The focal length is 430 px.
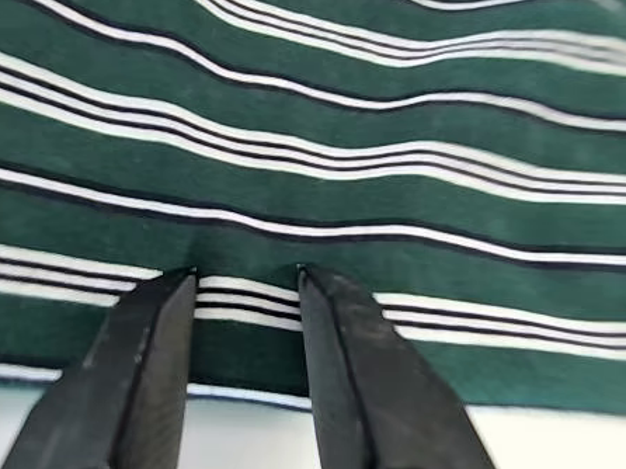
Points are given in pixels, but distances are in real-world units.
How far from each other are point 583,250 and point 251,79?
3.93 inches

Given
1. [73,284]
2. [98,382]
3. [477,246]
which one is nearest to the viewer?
[98,382]

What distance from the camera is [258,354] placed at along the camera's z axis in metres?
0.100

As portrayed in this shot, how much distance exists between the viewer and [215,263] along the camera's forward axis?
99 millimetres

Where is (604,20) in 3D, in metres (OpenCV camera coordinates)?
(0.088, -0.065, 0.139)

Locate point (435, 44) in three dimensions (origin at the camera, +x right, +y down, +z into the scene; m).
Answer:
(0.039, -0.061, 0.140)

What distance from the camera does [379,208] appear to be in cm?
11.5

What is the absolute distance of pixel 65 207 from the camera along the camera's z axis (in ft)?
0.296

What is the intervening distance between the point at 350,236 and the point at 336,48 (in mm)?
57

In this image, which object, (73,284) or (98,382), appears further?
(73,284)

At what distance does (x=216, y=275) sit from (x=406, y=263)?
4.8 centimetres

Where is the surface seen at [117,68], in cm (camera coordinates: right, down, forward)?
(-5.1, -4.3, 10.5)

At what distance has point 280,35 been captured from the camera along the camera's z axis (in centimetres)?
12.2

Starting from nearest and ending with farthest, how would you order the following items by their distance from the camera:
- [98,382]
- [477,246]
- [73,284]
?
1. [98,382]
2. [73,284]
3. [477,246]

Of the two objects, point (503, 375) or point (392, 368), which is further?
point (503, 375)

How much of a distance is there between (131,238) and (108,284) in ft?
0.038

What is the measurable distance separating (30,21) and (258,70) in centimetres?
5.9

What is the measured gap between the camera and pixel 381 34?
135 millimetres

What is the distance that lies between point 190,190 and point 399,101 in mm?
67

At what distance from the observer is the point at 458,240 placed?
4.61 inches

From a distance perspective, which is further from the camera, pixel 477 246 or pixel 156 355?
pixel 477 246

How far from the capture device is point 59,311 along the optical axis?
0.085m

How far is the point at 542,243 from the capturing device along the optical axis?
121 mm
